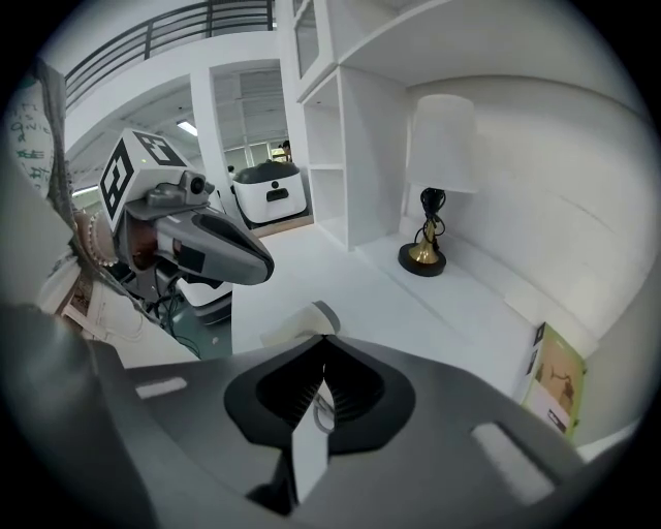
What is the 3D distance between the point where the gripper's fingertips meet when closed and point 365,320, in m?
0.209

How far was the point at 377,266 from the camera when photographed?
16.36 inches

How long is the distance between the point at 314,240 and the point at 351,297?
12.06 inches

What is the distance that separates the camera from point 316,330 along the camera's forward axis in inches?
8.40

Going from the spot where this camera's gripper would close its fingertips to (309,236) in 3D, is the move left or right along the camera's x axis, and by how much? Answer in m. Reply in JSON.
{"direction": "left", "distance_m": 0.070}

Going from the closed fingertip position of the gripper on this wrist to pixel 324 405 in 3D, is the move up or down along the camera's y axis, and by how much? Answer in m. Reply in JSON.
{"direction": "down", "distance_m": 0.139}

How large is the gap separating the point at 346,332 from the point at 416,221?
425 millimetres

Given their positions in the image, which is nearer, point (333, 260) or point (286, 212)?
point (333, 260)

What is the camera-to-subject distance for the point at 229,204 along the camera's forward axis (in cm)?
150.4

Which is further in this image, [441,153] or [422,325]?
[422,325]

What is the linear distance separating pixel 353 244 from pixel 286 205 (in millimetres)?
854

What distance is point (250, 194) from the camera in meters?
0.990

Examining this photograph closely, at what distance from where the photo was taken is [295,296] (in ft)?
1.177

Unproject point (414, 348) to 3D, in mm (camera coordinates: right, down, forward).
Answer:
(150, 153, 229)

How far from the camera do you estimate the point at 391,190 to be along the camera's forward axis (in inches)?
17.66

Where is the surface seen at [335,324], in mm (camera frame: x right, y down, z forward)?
(10, 98, 228)

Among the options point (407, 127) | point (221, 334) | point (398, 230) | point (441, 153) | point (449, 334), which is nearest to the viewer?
point (441, 153)

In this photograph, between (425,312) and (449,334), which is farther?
(425,312)

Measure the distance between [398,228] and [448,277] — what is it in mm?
266

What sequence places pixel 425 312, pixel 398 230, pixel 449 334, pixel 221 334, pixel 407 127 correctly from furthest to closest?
pixel 221 334, pixel 398 230, pixel 407 127, pixel 425 312, pixel 449 334

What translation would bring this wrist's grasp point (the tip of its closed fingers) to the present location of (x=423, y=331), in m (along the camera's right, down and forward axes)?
(0.187, 0.080, 0.146)

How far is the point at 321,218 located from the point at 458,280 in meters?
0.560

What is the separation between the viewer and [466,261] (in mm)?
347

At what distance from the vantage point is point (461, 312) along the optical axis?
0.853 ft

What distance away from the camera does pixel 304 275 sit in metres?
0.419

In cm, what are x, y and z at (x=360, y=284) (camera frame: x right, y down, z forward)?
(7.9, 5.9, 37.4)

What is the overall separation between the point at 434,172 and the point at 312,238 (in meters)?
0.456
